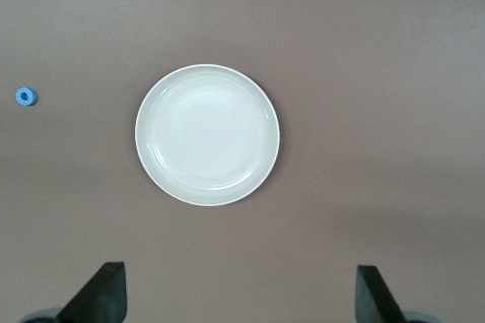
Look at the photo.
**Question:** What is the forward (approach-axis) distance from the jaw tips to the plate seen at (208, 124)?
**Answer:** 39.6 cm

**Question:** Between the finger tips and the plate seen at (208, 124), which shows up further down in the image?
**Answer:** The finger tips

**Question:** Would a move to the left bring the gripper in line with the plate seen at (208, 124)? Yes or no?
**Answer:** Yes

